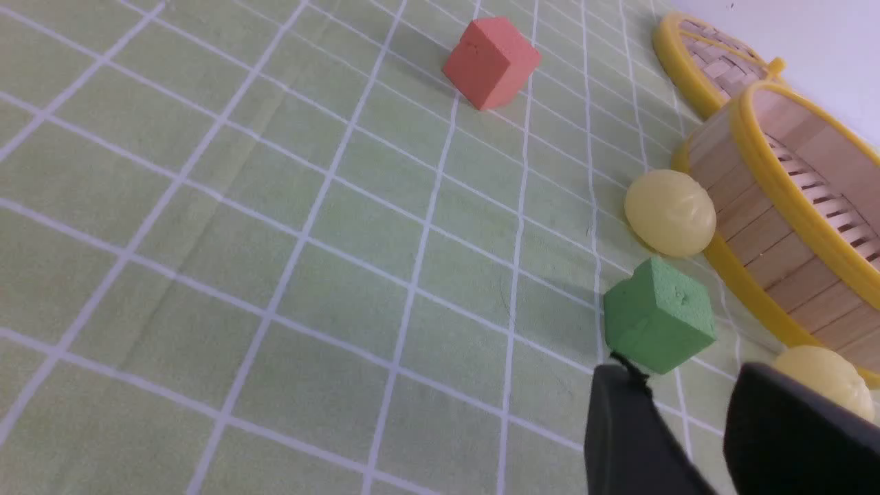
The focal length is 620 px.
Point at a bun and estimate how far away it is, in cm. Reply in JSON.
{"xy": [828, 381], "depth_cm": 30.8}
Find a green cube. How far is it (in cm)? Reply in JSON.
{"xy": [659, 315], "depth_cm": 27.3}
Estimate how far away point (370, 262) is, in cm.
24.5
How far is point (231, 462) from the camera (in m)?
0.173
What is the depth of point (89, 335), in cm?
17.4
